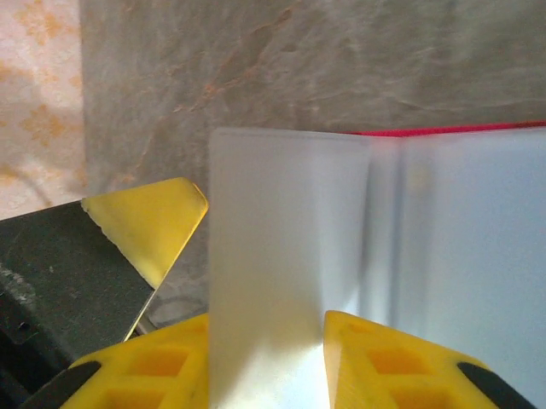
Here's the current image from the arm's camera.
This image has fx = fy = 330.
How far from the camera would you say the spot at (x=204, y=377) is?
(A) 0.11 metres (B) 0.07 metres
(B)
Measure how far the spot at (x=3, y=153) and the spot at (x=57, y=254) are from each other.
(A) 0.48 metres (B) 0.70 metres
(A)
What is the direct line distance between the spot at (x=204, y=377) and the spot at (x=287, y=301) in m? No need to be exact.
0.03 metres
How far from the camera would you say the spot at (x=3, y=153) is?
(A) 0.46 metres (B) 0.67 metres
(A)
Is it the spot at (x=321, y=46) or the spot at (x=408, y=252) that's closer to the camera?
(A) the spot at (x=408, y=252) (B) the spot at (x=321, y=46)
(A)
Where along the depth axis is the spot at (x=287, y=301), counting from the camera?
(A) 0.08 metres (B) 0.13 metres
(A)
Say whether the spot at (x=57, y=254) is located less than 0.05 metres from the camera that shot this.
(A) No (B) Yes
(A)
